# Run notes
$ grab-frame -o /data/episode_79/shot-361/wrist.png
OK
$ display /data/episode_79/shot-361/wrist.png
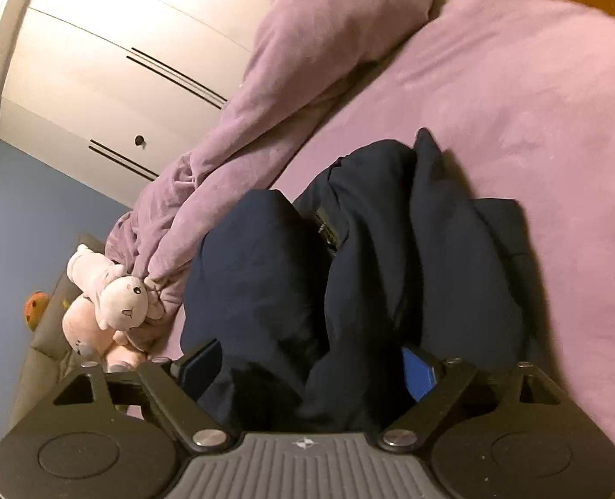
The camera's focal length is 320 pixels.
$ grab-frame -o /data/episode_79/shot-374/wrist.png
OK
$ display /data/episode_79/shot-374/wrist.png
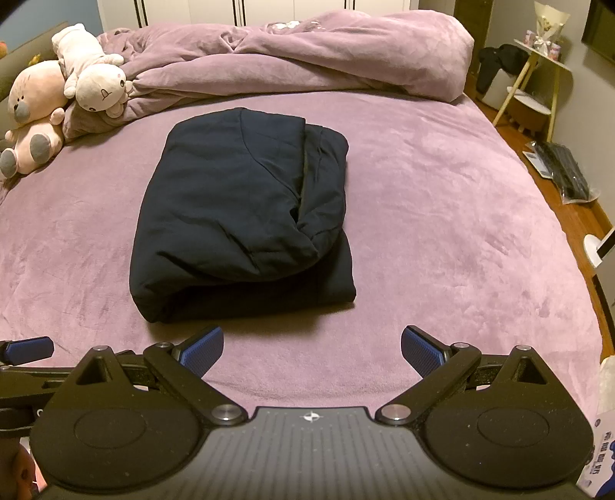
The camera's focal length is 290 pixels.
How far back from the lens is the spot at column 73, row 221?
445 millimetres.
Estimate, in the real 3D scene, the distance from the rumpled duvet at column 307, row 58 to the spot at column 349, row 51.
114 millimetres.
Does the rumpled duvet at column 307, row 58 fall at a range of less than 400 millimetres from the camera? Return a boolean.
False
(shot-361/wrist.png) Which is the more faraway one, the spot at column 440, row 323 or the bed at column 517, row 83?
The bed at column 517, row 83.
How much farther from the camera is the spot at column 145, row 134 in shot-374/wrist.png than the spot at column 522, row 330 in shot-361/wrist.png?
503 millimetres.
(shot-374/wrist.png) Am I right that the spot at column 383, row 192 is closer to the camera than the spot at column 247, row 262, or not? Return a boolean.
False
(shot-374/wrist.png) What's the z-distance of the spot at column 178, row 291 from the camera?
273 millimetres.
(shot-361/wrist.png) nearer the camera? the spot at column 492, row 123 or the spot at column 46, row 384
The spot at column 492, row 123.
